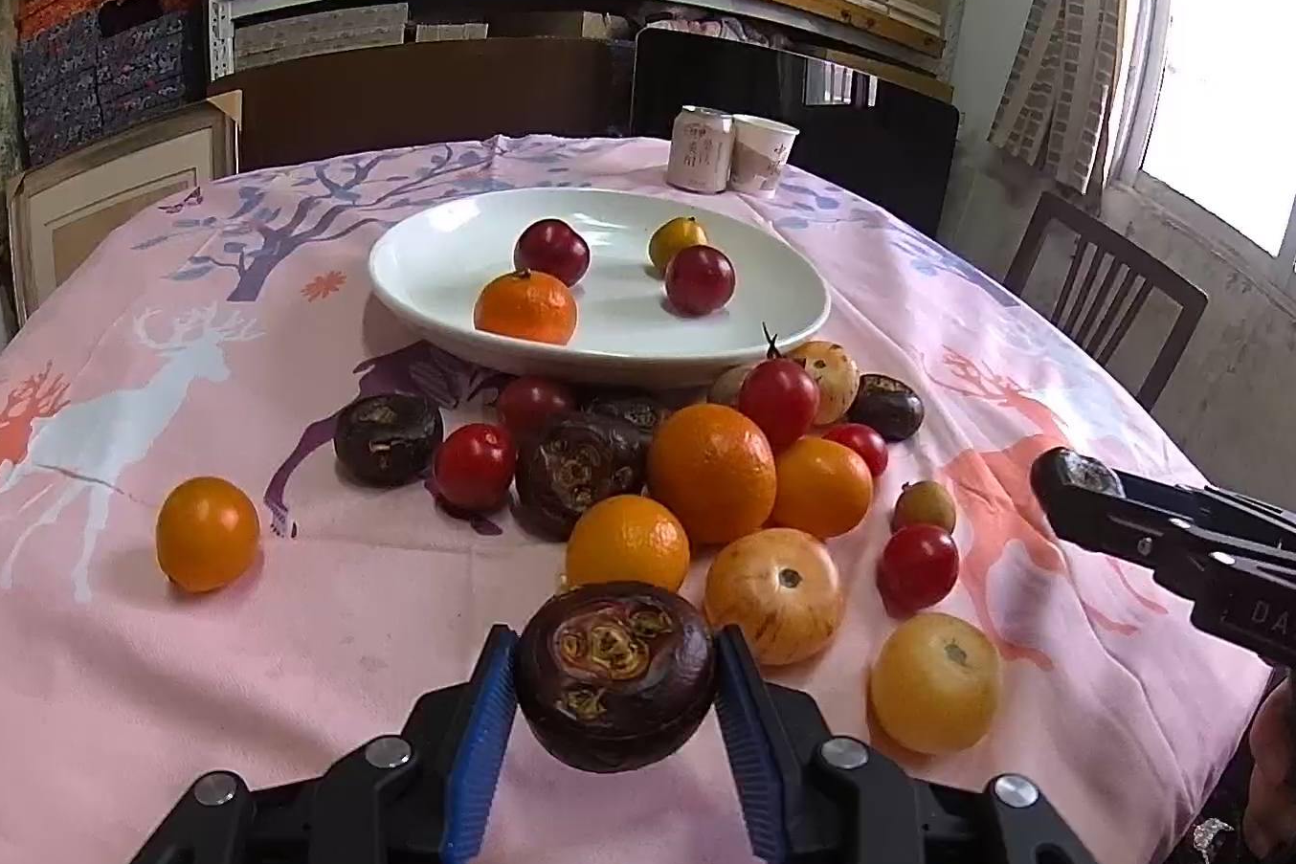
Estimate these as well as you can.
How wide does the hand have to open to take the dark purple fruit at pixel <614, 663>?
A: 7 cm
B: 4 cm
Answer: B
Give the 3D distance separating the dark chestnut at pixel <582, 460> and the paper cup at pixel <763, 141>.
A: 51 cm
B: 25 cm
C: 36 cm
D: 18 cm
Answer: A
how far is the dark purple fruit at pixel <614, 663> from the white oval plate at pixel <438, 257> in real life
A: 19 cm
B: 73 cm
C: 30 cm
D: 47 cm
Answer: C
